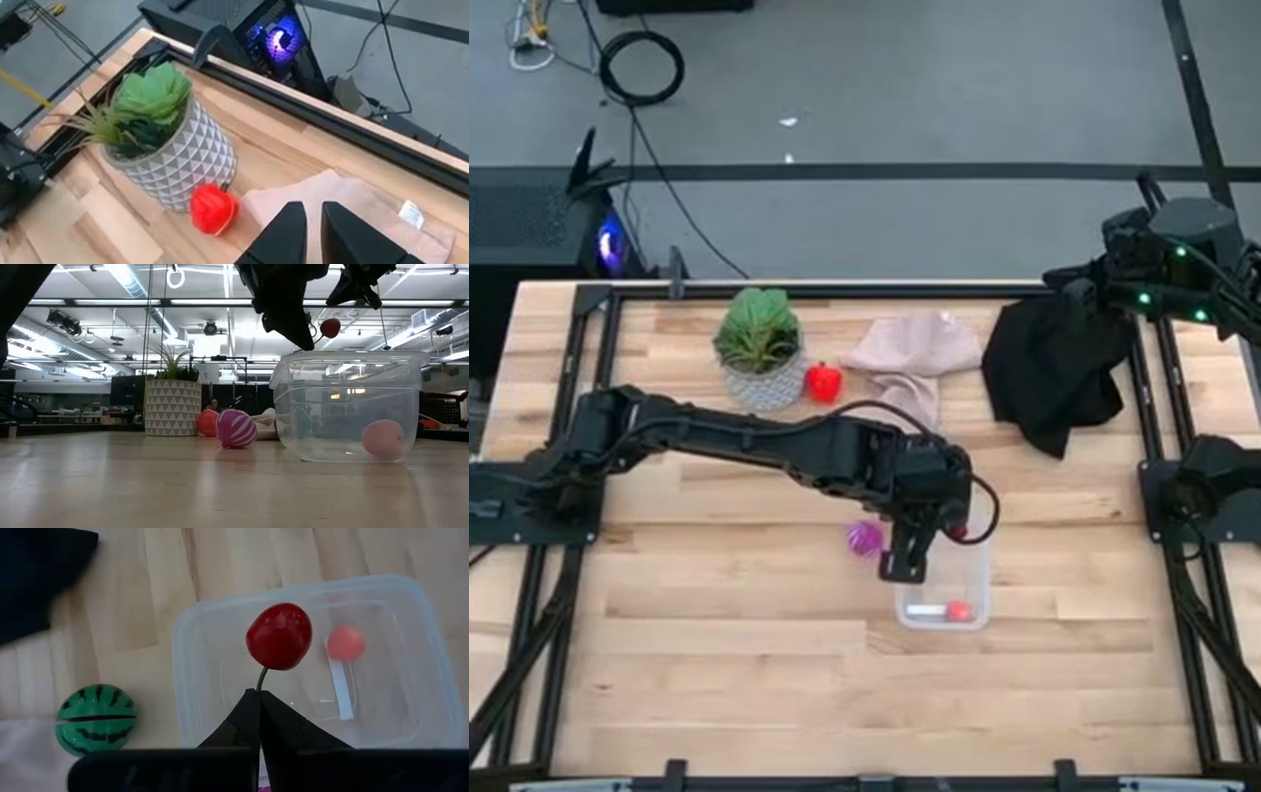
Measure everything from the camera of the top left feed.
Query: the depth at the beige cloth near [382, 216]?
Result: 39.0 centimetres
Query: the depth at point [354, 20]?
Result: 198.2 centimetres
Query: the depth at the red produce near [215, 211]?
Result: 48.8 centimetres
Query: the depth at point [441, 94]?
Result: 149.3 centimetres
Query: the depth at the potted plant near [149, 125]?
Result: 46.7 centimetres
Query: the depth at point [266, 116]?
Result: 61.3 centimetres
